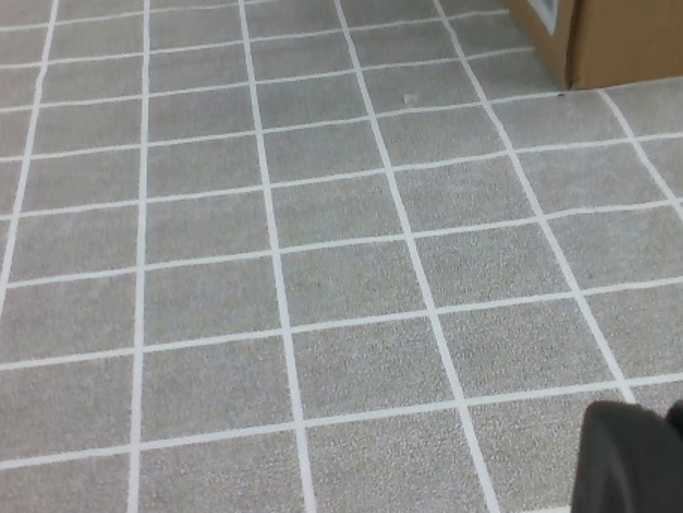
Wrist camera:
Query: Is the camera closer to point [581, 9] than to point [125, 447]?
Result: nope
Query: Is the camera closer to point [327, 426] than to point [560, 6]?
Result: yep
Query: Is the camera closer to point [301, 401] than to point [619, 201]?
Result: yep
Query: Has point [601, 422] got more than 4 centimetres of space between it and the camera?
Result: yep
